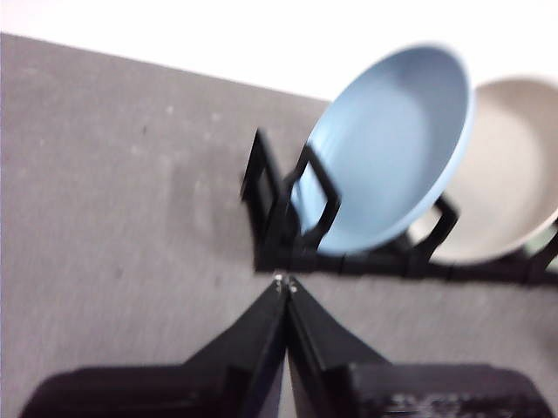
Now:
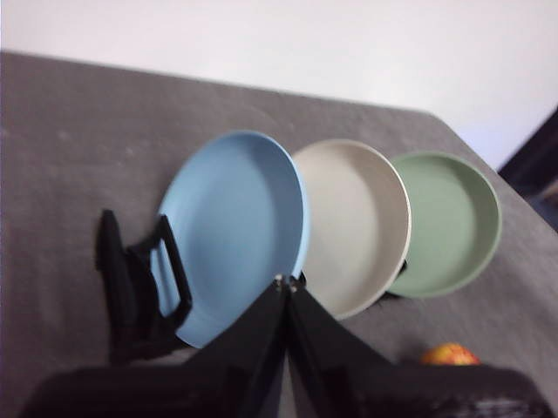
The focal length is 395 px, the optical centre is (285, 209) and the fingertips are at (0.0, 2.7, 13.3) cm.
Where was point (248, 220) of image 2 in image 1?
[395, 147]
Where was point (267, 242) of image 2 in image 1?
[414, 172]
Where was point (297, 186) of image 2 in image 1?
[465, 100]
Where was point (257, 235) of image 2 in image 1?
[403, 165]
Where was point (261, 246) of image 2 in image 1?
[407, 176]
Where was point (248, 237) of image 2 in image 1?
[392, 167]
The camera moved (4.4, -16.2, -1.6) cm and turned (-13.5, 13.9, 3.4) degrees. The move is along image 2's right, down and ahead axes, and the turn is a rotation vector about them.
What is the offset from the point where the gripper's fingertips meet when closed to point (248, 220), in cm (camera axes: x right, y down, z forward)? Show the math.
In image 1: (395, 147)
Lens distortion: small
Without the rotation = (395, 147) rotated by (13.5, -13.9, -3.4) degrees = (293, 46)
Parallax in y = 46 - 220 = -174 px
Pixels from centre = 46 - 209 = -163 px
Depth = (focal length × move down - pixels from centre × move ahead) / parallax = (395 × (-16.2) - (-163) × (-1.6)) / (-174) = (-6399 - 260.8) / (-174) = -6659.8 / (-174) = 38.3 cm
Right of the camera = (x - centre x) × depth / focal length = (248 - 285) × 38.3 / 395 = -3.6 cm
Down from the camera = (y - centre y) × depth / focal length = (220 - 209) × 38.3 / 395 = 1.1 cm
From the fingertips = (right, down, depth) - fingertips = (-3.6, 1.1, 38.3) - (0.0, 2.7, 13.3) = (-3.6, -1.6, 25.0) cm
Between the fingers? no
